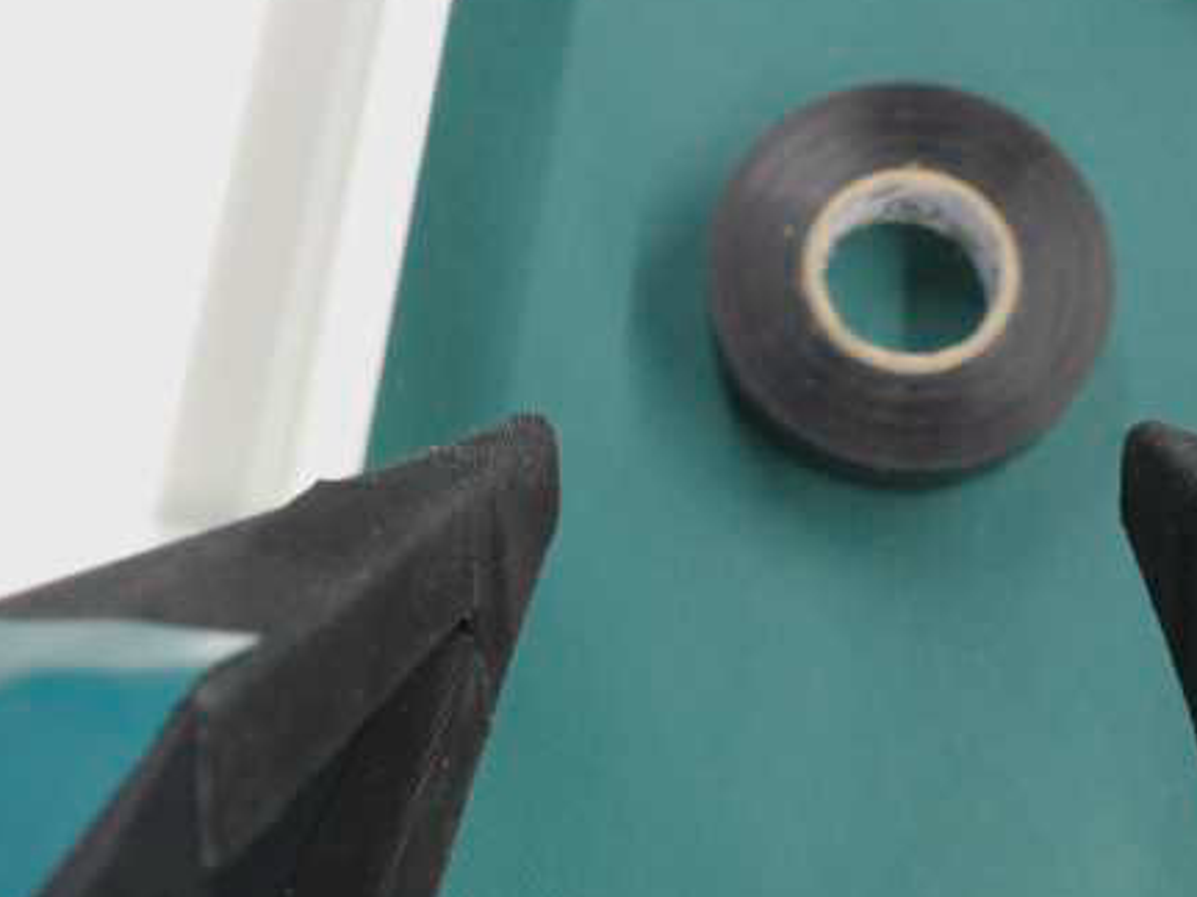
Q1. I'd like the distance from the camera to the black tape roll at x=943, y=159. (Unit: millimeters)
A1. about 305 millimeters

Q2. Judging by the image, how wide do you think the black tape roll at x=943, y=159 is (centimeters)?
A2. about 6.8 centimeters

